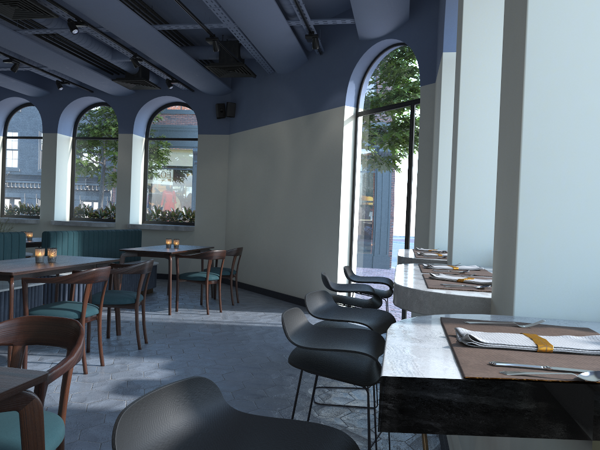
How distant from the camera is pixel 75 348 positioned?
5.99 ft

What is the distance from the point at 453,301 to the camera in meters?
1.64

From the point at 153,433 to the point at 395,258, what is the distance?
524 centimetres

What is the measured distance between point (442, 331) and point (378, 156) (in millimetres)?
5463

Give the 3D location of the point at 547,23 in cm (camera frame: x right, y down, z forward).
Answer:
(60, -49, 127)

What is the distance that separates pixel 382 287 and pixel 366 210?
3.26 feet

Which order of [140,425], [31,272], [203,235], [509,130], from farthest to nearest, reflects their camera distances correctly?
[203,235] > [31,272] > [509,130] > [140,425]

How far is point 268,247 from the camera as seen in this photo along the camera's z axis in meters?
8.11

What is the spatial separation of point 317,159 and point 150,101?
423cm

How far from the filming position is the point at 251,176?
8.63 m

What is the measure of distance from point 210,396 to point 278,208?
6.70 m

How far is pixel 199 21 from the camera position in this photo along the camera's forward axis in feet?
19.8

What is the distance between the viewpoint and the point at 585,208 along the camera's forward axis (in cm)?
126

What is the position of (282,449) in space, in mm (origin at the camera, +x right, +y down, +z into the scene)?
(-37, 460, 1067)

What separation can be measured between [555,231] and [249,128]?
7.78 m

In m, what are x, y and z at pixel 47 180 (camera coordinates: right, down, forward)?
(-4.90, -0.86, 10.08)

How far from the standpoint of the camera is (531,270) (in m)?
1.28

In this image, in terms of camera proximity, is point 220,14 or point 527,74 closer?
point 527,74

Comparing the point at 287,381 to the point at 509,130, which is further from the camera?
the point at 287,381

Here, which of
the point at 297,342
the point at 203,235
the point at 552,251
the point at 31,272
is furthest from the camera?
the point at 203,235

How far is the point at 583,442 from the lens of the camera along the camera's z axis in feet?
2.54

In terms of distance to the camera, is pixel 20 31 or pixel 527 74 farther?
pixel 20 31

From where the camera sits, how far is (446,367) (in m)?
0.80
